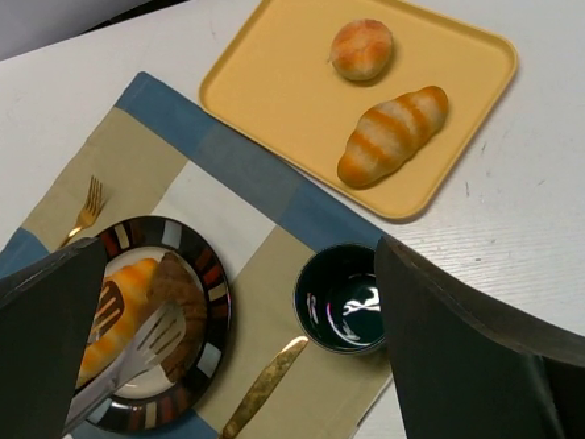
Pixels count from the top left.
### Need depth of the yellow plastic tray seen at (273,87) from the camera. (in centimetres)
Its depth is about 60.2 centimetres.

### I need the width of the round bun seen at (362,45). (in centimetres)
Best guess: 6.3 centimetres.

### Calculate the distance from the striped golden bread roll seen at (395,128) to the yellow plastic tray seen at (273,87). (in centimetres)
I get 16.8 centimetres.

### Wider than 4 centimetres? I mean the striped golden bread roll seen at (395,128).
yes

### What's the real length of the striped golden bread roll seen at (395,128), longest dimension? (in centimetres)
Approximately 13.1 centimetres.

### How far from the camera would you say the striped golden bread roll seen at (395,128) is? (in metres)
The striped golden bread roll seen at (395,128) sits about 0.494 metres away.

